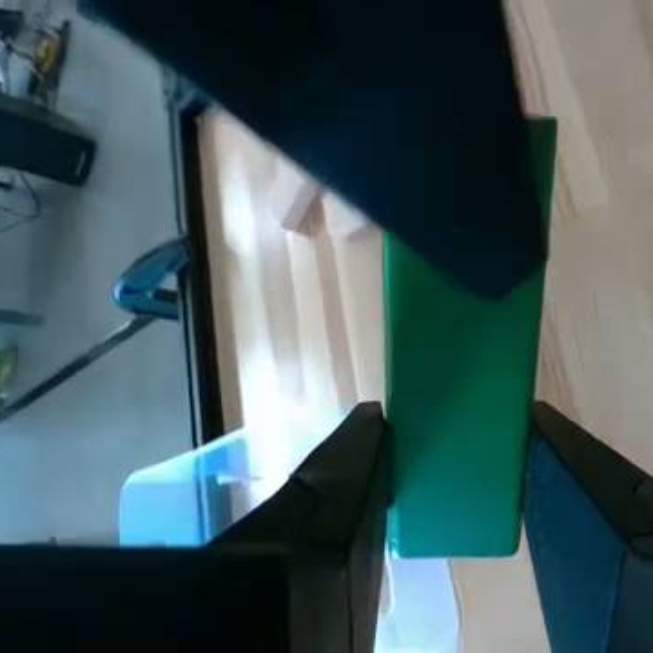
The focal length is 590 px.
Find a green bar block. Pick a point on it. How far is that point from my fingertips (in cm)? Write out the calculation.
Where the fingertips would meet: at (454, 435), depth ≈ 11.0 cm
Green bar block: at (461, 336), depth ≈ 8.7 cm
Ahead = object depth - fingertip depth = 8.7 - 11.0 = -2.3 cm
Right of the fingertips ≈ -0.1 cm
Down from the fingertips ≈ -1.8 cm
Total distance = √(ahead² + right² + down²) = √((-2.3)² + (-0.1)² + (-1.8)²) = 2.9 cm
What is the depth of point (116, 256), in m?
2.669
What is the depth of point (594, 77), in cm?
28.3
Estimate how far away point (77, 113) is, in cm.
323.6
